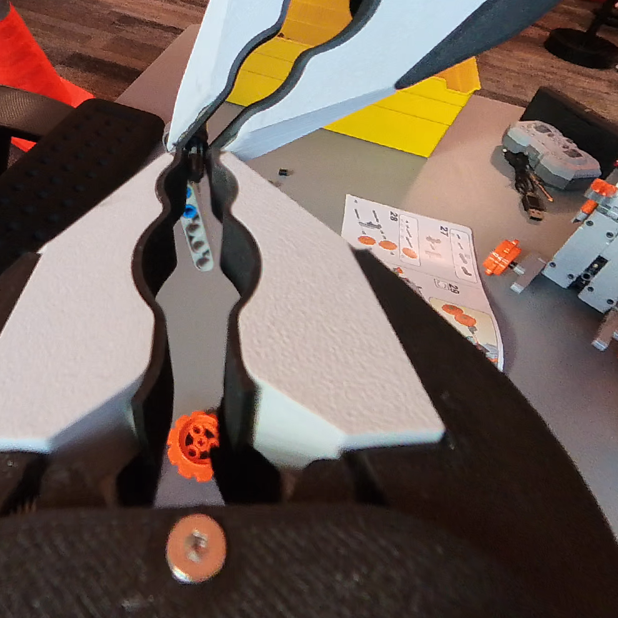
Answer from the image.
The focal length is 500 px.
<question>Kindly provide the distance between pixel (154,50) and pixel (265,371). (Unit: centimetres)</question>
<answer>231.6 centimetres.</answer>
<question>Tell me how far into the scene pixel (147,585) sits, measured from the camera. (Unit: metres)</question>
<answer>0.052 metres.</answer>
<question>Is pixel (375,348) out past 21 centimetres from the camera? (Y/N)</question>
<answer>N.</answer>
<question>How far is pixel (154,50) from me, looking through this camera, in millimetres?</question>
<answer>1971 millimetres.</answer>
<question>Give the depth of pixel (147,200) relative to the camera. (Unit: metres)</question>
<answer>0.103 metres.</answer>
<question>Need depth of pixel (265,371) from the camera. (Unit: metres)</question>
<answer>0.077 metres.</answer>
